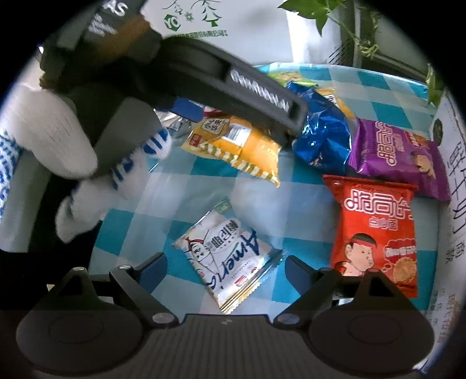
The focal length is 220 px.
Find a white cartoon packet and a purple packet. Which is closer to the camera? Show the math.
White cartoon packet: at (225, 252), depth ≈ 17.6 cm
Purple packet: at (386, 152), depth ≈ 15.6 cm
Depths: 15.6 < 17.6
Closer: purple packet
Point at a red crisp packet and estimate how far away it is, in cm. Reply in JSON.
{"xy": [376, 224], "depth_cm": 13.3}
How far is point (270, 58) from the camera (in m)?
0.358
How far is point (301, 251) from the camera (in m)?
0.169
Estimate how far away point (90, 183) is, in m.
0.086
